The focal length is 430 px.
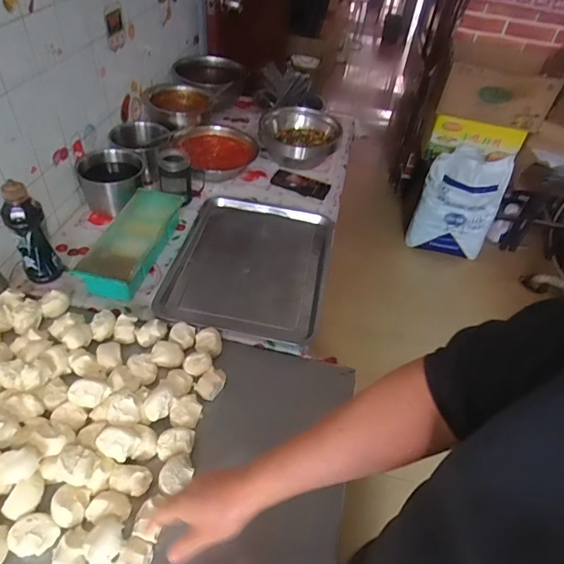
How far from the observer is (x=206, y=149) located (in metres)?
1.22

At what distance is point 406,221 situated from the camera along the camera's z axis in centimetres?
223.6

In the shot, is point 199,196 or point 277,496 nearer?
point 277,496

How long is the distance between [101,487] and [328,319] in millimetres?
1377

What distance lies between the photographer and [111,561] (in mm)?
547

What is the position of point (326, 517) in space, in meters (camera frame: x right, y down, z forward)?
(0.074, 0.391, 0.718)

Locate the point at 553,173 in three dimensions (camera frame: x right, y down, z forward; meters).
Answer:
(1.115, -0.445, 1.776)

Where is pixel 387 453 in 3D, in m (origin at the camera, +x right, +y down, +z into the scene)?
(0.103, 0.168, 0.423)

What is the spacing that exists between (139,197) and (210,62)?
2.193ft

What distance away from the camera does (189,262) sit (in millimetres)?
960

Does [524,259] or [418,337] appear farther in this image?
[524,259]

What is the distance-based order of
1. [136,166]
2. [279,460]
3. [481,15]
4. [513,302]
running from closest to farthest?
[279,460] → [136,166] → [481,15] → [513,302]

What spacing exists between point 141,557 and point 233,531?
18.7 centimetres

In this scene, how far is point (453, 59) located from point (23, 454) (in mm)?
1839

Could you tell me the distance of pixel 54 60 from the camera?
0.88 metres

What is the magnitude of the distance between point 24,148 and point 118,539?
2.385 ft

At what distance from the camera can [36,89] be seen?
2.798ft

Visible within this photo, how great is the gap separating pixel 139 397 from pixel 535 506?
60.3 centimetres

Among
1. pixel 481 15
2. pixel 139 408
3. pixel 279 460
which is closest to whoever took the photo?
pixel 279 460

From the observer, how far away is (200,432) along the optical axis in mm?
717

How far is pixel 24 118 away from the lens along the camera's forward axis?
0.84 meters

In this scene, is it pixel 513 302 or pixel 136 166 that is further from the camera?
pixel 513 302

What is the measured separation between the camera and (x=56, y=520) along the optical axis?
57.8cm
